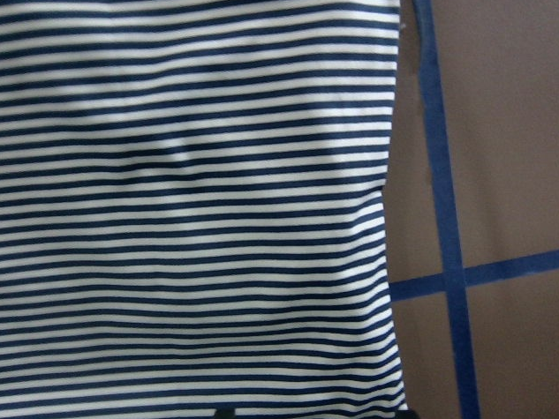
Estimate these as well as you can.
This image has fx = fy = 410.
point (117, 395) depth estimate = 20.8 cm
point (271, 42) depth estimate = 18.2 cm
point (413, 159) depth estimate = 21.6 cm
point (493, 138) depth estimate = 21.5 cm
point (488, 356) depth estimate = 22.7 cm
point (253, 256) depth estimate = 19.8 cm
